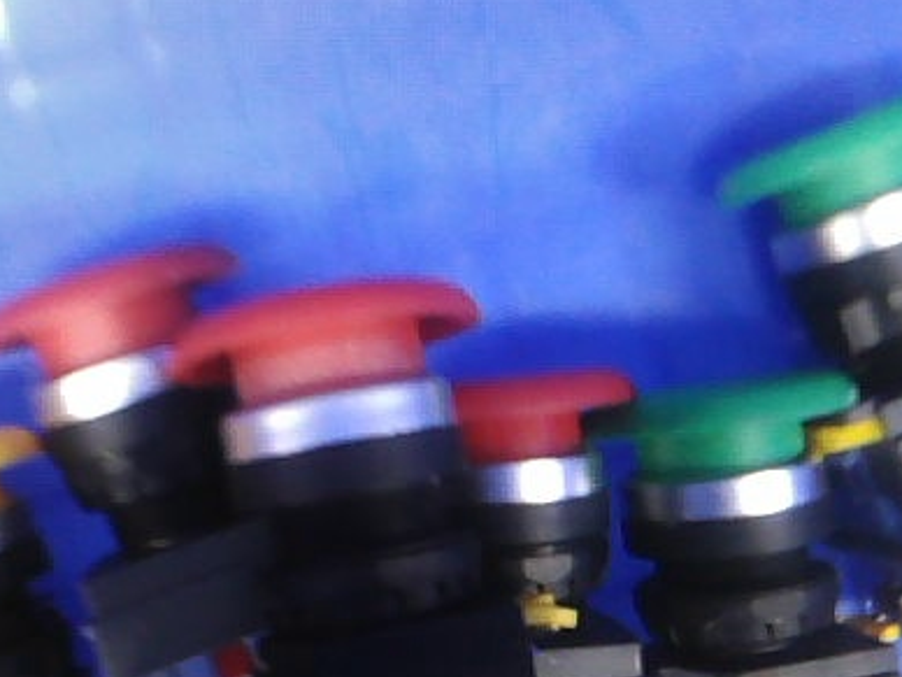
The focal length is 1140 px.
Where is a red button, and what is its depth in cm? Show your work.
Position in the image: (126, 305)
Edge pixels: (93, 269), (121, 355)
Apparent span = √((121 − 93)² + (355 − 269)²) = 90 px
Real span ≈ 1.2 cm
Depth = focal length × real span / apparent span = 1140 × 1.2 / 90 = 15.2 cm
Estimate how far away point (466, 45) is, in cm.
17.9
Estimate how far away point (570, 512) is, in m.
0.153
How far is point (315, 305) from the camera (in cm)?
12.8
